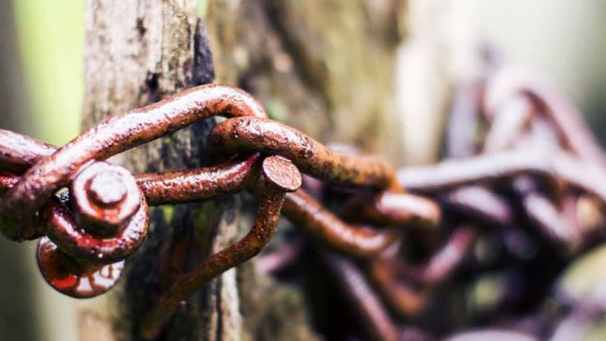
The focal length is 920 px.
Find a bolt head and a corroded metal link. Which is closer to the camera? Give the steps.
Bolt head: at (107, 189), depth ≈ 18.8 cm
Corroded metal link: at (300, 152), depth ≈ 21.0 cm
Compare the depths: 18.8 < 21.0
Answer: bolt head
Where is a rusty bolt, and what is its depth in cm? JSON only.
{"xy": [104, 198], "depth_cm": 18.8}
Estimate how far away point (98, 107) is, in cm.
24.5
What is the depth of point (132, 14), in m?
0.23
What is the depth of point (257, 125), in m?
0.21
